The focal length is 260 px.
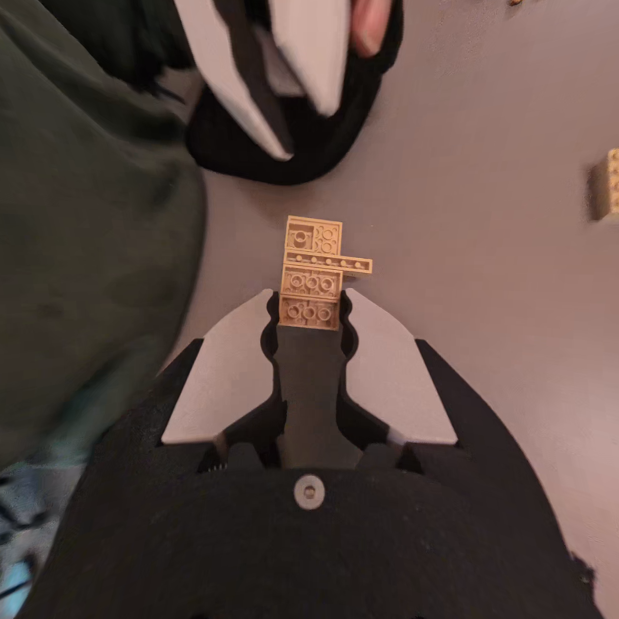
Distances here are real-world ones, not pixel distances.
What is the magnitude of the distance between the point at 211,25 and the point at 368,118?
131 mm

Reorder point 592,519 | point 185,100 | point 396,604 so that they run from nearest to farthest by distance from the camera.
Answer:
point 396,604, point 592,519, point 185,100

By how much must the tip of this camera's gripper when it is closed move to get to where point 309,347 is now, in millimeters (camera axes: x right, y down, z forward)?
(0, 34, 31)

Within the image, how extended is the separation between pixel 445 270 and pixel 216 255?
17.9cm

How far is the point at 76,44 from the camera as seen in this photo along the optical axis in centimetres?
18.8

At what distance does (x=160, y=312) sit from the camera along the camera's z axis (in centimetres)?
20.8

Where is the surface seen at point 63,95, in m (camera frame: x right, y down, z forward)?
(-0.160, -0.140, 0.169)

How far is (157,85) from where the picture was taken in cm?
32.1

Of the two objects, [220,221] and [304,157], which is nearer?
[304,157]

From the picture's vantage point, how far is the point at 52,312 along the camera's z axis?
16.6 centimetres

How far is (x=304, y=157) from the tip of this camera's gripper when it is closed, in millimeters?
113

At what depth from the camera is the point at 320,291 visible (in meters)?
0.138

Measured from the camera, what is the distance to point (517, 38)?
16.1cm

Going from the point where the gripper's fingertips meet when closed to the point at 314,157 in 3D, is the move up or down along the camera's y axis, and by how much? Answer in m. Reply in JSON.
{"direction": "up", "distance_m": 0.102}

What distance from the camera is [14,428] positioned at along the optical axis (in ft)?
0.566

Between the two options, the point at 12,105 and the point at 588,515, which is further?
the point at 12,105

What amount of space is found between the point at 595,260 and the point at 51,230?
12.01 inches

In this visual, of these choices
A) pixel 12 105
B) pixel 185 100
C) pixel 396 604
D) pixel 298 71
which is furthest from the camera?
pixel 185 100

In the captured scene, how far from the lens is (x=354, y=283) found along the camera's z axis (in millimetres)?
171

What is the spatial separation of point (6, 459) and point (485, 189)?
357 millimetres

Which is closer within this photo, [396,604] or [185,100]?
[396,604]

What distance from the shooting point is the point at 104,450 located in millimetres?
60

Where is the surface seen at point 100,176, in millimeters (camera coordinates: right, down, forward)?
(-148, -94, 184)

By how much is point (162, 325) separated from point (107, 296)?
43mm

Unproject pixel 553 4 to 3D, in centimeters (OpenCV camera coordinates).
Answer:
(14.7, -18.4, 15.6)

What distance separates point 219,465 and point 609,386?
16.0 cm

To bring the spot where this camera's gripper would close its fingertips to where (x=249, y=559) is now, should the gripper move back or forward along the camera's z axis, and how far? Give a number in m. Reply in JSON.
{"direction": "back", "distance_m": 0.103}
